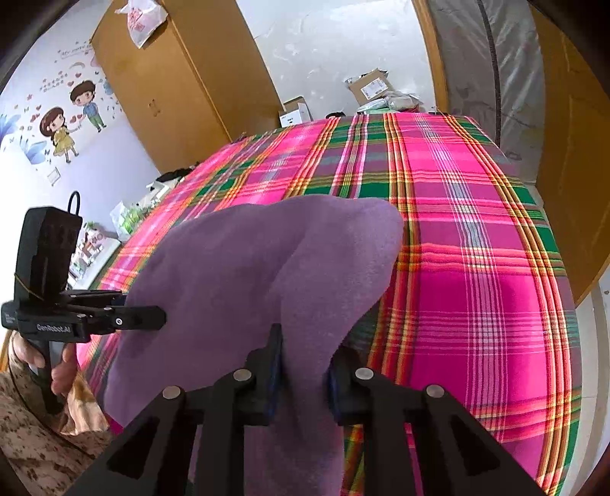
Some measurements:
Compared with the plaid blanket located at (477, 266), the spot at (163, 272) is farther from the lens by 34 mm.
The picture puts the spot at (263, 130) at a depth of 1176 mm.
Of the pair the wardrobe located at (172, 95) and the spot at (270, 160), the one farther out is the wardrobe located at (172, 95).
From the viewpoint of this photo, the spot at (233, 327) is 144 mm away.
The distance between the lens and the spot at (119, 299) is 175 mm.
